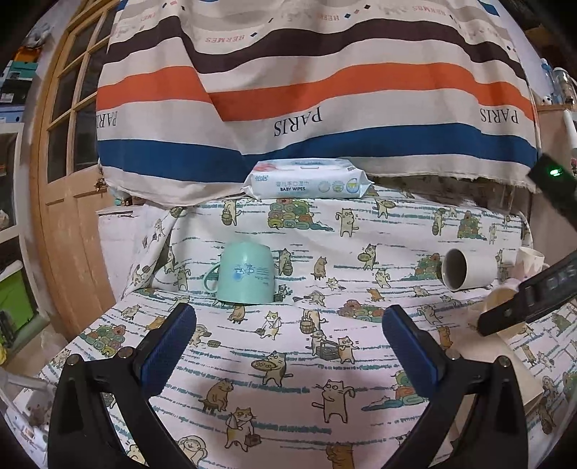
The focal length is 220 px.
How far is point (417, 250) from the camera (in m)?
0.387
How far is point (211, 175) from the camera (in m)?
0.366
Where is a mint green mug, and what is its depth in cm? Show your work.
Position in the image: (245, 267)
Opposite edges: (238, 242), (238, 303)
Span in the image = 303 - 242 = 61 px
Real span ≈ 9.2 cm
Depth = focal length · real span / span in the image = 220 · 9.2 / 61 = 33.2 cm
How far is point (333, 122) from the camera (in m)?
0.393
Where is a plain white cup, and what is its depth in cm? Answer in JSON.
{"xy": [461, 266], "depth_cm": 34.4}
